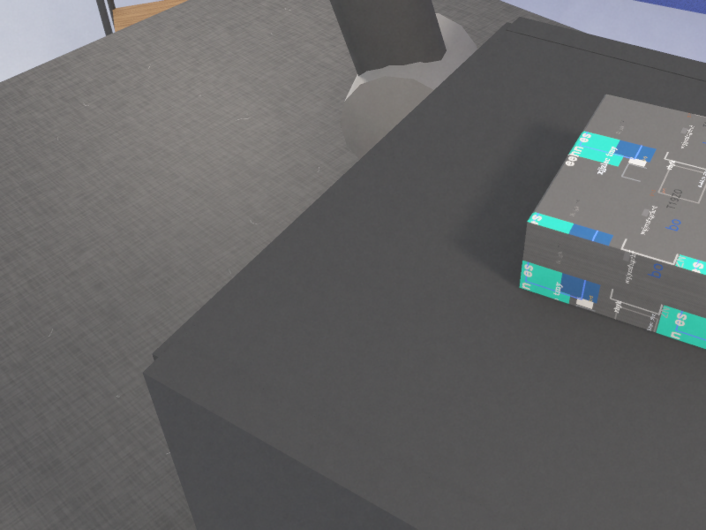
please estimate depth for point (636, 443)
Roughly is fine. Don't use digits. Twenty-six centimetres
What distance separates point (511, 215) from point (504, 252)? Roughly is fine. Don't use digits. Two centimetres
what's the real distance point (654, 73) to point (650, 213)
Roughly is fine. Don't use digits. Fifteen centimetres
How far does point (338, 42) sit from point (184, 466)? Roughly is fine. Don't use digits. Ninety-two centimetres
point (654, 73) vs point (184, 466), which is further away Point (654, 73)
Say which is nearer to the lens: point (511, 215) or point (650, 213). Point (650, 213)
